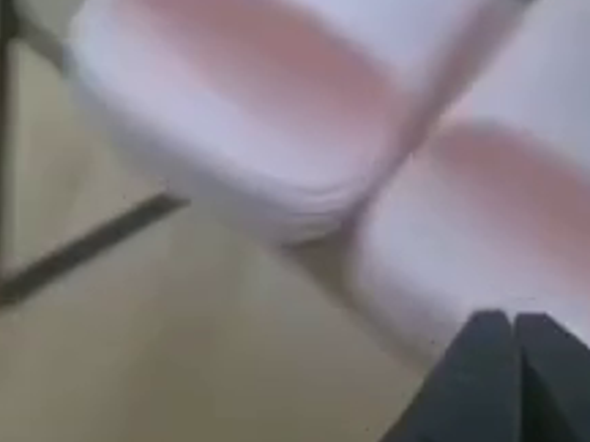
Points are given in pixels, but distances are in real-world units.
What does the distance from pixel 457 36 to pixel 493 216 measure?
2.22 inches

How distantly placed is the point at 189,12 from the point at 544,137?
0.096 meters

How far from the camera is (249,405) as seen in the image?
0.370 meters

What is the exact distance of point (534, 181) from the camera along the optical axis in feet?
0.675

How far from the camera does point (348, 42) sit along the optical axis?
22.1cm

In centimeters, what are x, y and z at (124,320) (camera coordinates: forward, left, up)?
(38.4, 7.0, -4.2)

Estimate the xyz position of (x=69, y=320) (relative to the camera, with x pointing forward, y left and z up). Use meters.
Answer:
(0.378, 0.090, -0.041)

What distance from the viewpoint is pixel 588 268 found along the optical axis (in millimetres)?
205

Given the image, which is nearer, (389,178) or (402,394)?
(389,178)

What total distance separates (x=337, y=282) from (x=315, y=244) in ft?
0.036

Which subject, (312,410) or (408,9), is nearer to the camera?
(408,9)

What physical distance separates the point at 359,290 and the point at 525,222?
4.3cm

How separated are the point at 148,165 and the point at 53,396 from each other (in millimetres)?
165

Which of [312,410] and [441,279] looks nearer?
[441,279]

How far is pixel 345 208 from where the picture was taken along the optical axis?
0.215 metres

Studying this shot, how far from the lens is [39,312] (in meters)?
0.377

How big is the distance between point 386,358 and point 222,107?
214 mm

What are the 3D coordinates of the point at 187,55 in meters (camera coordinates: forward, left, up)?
(0.228, 0.026, 0.042)

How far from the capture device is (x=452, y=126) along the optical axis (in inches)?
8.37

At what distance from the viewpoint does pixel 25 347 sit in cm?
36.4

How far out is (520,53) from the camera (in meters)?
0.223
